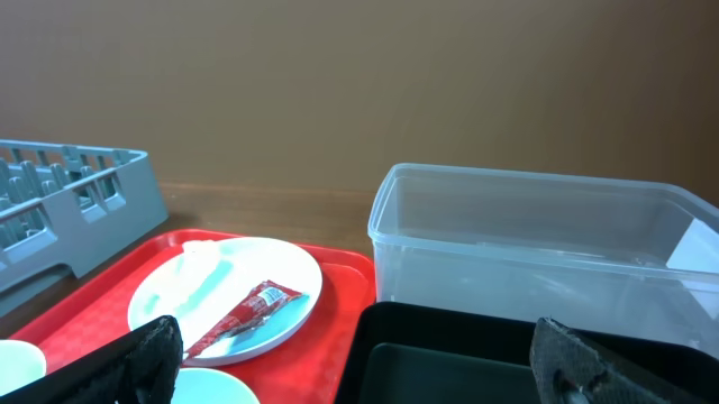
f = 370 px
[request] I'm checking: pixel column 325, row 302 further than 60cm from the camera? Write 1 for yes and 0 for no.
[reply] 0
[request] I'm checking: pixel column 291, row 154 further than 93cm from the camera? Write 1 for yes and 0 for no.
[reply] 0
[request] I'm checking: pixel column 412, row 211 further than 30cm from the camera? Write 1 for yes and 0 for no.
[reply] 1
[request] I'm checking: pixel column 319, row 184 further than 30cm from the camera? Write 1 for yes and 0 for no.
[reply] 1
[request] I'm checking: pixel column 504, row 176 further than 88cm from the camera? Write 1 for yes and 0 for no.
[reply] 0
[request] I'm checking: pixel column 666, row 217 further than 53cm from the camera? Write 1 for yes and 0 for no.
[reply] 0
